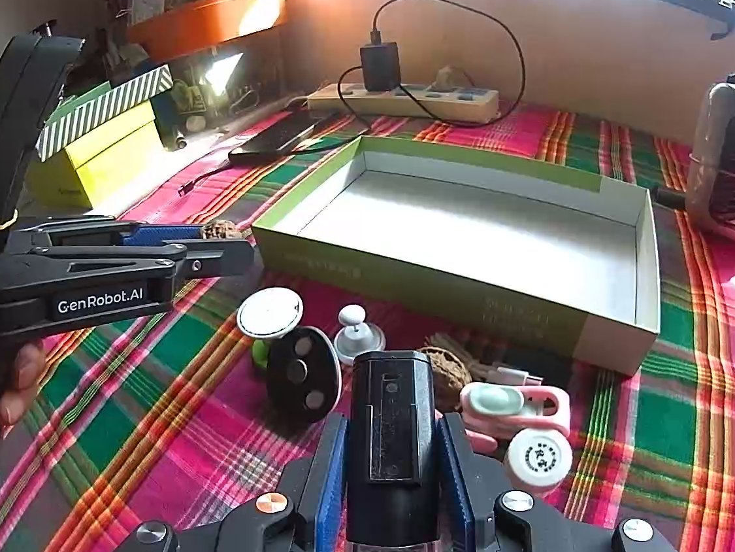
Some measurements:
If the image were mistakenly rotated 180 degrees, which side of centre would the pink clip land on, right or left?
left
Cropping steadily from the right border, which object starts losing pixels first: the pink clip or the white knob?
the pink clip
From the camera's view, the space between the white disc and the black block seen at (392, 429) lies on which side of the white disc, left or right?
right
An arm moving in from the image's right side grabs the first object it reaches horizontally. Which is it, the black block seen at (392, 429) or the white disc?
the black block
